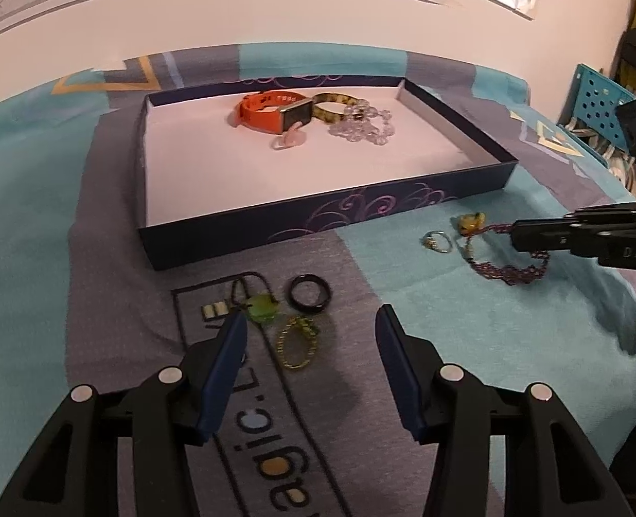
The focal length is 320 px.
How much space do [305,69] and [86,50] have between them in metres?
0.287

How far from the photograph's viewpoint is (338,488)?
10.3cm

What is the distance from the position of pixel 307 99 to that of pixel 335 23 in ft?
0.641

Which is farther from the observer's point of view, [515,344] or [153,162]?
[153,162]

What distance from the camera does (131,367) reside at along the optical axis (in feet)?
0.398

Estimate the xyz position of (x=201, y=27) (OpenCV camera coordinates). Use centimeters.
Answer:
(-13.8, -27.3, 28.4)

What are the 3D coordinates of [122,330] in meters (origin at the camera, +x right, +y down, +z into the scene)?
(-0.095, 0.037, 0.131)

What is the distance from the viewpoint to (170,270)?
0.158 meters

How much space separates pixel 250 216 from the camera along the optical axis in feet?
0.512

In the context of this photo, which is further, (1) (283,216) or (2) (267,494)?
(1) (283,216)

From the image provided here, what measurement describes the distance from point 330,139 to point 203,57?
7.92 inches

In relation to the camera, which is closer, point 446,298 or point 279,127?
point 446,298

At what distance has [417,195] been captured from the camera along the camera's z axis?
0.665 ft

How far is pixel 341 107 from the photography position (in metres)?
0.309

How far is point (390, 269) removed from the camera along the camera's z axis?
0.180 metres

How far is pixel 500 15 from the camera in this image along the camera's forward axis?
15.24 inches

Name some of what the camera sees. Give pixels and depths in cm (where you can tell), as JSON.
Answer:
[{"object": "blue chair", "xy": [596, 99]}, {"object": "purple beaded bracelet", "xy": [508, 272]}, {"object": "gold chain", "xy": [298, 346]}, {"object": "silver ring", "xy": [437, 240]}, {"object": "dark blue tray", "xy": [328, 215], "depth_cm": 18.1}, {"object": "green pendant", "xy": [264, 307], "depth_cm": 14.8}]

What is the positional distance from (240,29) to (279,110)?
183 mm
